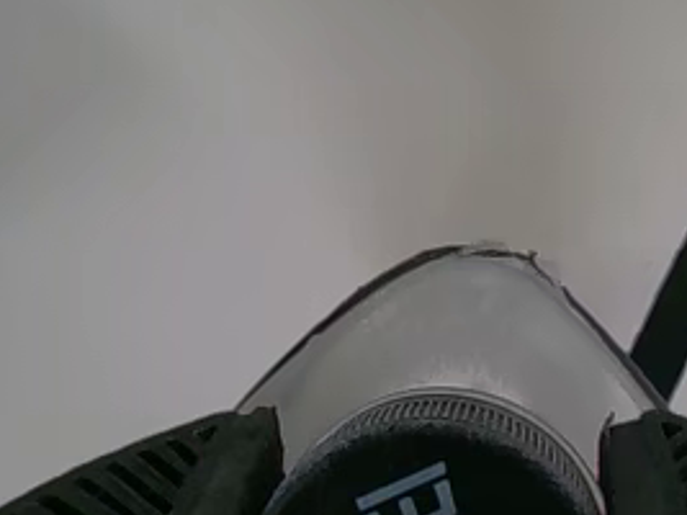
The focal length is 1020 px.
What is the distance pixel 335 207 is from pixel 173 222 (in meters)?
0.050

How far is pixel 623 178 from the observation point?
1.045 ft

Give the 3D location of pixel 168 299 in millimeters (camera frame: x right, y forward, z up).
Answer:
(-53, 327, -14)

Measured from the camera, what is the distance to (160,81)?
0.336m

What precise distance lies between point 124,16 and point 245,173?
0.062 metres

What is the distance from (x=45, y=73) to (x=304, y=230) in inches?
3.68

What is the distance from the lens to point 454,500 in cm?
9.7

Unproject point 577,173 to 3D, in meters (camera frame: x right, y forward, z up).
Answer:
(0.075, 0.320, 0.027)

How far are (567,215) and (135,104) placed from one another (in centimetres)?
13.9

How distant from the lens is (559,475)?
0.315 feet

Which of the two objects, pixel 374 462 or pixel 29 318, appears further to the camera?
pixel 29 318

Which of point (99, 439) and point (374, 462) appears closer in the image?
point (374, 462)

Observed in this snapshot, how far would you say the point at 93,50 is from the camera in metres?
0.339

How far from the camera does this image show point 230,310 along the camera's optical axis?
0.324 m

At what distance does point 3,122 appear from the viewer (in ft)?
1.110

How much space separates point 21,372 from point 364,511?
250 millimetres

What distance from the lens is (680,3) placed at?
1.063 ft

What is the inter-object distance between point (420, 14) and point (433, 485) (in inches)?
10.02

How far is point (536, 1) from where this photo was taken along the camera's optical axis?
0.328 meters

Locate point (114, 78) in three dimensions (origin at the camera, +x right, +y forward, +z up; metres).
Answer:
(-0.069, 0.337, 0.054)
